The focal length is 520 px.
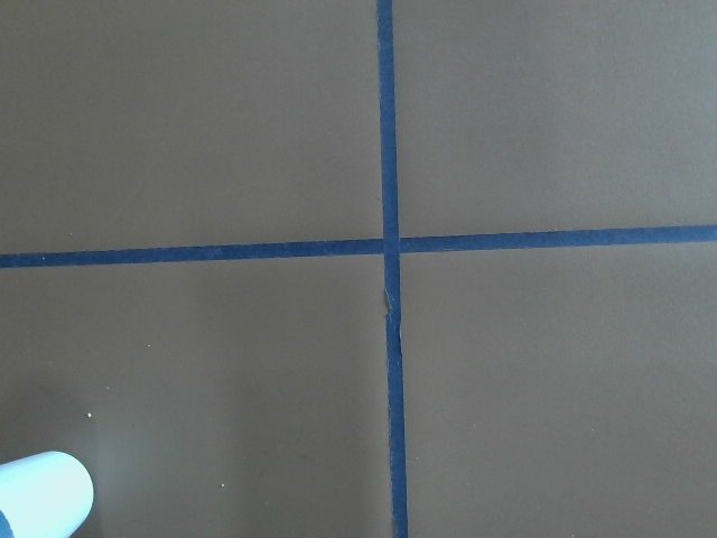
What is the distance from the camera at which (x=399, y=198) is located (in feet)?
1.116

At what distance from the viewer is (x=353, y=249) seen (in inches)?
13.52

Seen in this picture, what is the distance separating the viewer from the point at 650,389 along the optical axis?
326 mm

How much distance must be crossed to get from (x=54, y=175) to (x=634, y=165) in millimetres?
390

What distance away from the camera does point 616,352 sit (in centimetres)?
32.7

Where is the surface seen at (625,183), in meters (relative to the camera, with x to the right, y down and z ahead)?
(0.167, -0.053, 0.326)

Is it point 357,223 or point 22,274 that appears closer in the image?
point 357,223

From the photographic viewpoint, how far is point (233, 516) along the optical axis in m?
0.353

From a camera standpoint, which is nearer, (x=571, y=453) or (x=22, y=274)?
(x=571, y=453)

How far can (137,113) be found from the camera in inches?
14.09

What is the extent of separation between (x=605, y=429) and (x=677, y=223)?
0.137m

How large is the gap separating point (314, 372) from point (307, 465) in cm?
6.3

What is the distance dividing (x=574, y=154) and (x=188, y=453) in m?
0.324

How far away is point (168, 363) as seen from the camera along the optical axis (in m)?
0.357

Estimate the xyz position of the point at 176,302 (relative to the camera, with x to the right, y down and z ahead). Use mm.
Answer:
(-126, 24, 356)

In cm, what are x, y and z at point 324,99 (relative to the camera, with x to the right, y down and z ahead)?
(-2.4, -11.2, 34.4)

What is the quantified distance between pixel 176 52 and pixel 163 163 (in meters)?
0.076

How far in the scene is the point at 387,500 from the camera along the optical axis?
0.343 m

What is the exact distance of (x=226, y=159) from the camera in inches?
13.84

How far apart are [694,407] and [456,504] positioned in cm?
16.2

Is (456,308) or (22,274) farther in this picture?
(22,274)
